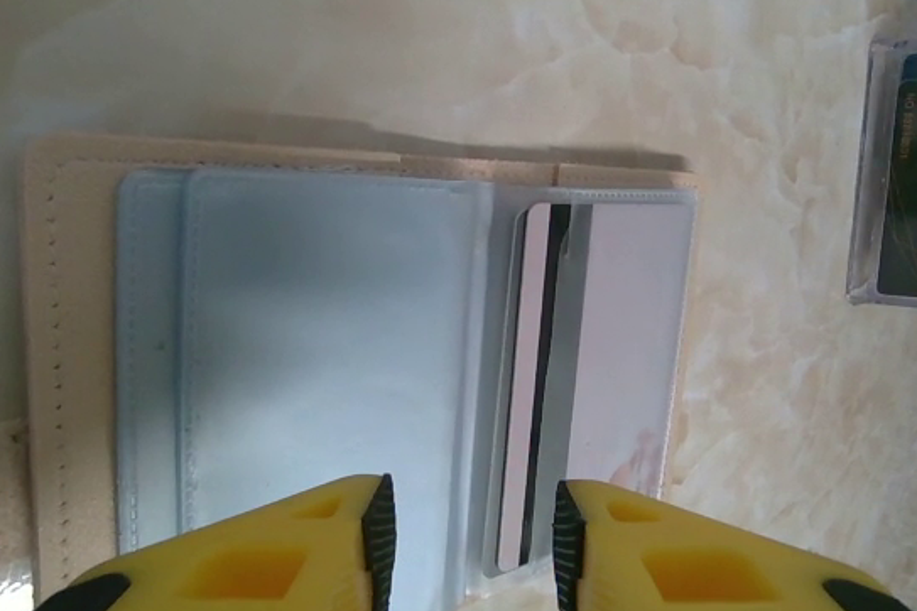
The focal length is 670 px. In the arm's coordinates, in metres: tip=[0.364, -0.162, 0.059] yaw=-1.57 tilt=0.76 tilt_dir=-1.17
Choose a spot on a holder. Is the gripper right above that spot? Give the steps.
Holder: pixel (85, 416)
Where the gripper would land: (340, 426)
Gap right in the image ≈ -0.039 m
Gap up in the image ≈ 0.009 m
Image right, in the arm's axes = (cos(yaw), sin(yaw)) = (cos(-1.57), sin(-1.57)) = (0.001, -1.000)
Image up, in the arm's axes = (-sin(yaw), cos(yaw)) = (1.000, 0.001)
Move = gap right * image right + gap up * image up = -0.039 * (0.001, -1.000) + 0.009 * (1.000, 0.001) = (0.009, 0.039) m
Goal = tip + move = (0.364, -0.162) + (0.009, 0.039) = (0.373, -0.123) m
Length of the move = sqrt(0.009^2 + 0.039^2) = 0.040 m
Lined up (within 0.02 m)? 0.040 >= 0.02, so no
